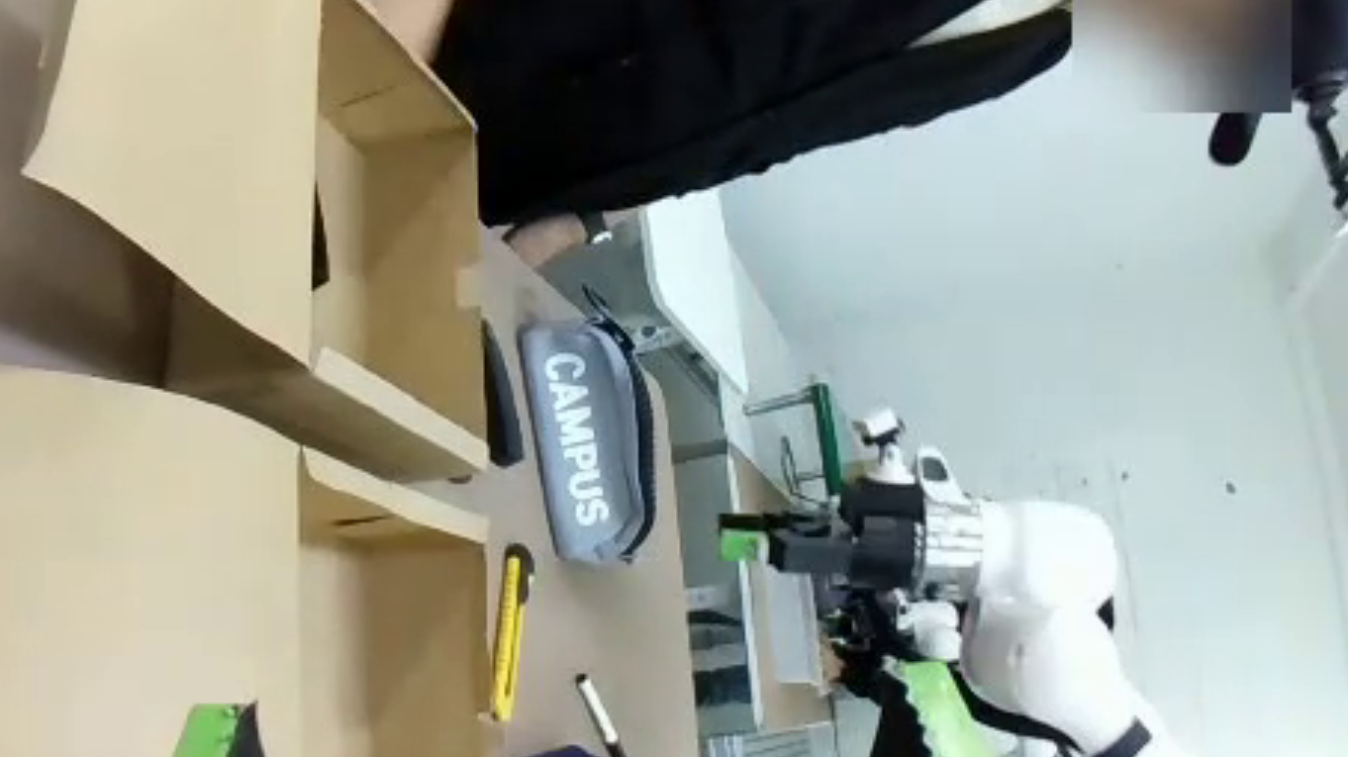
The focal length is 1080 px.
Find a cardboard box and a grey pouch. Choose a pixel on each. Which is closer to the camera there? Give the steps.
Cardboard box: pixel (227, 90), depth ~ 41.5 cm
Grey pouch: pixel (583, 372), depth ~ 94.6 cm
Comparison: 41.5 < 94.6
Answer: cardboard box
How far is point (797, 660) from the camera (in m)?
2.145
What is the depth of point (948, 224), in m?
3.108
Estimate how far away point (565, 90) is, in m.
0.866
